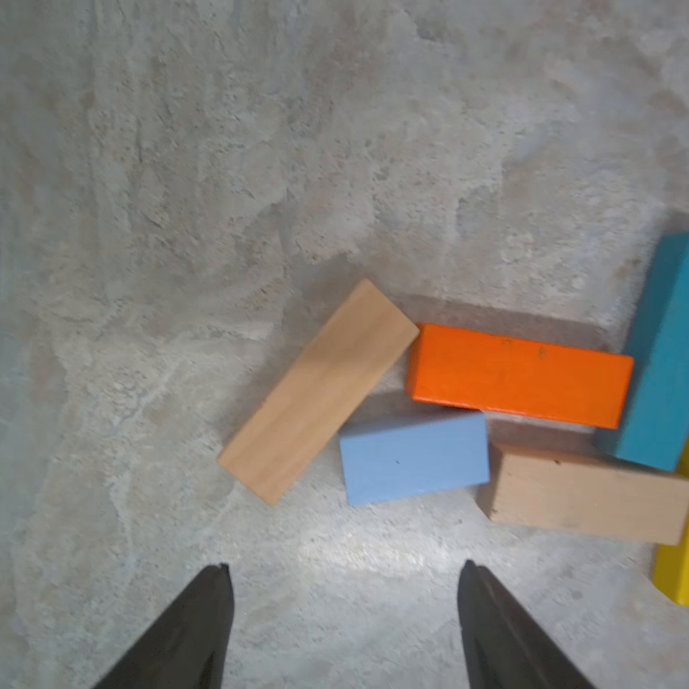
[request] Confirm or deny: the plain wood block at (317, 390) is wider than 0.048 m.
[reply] no
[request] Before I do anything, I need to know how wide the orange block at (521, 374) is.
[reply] 0.029 m
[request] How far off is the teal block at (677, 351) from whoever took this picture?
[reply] 0.156 m
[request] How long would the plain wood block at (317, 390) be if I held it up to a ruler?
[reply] 0.086 m
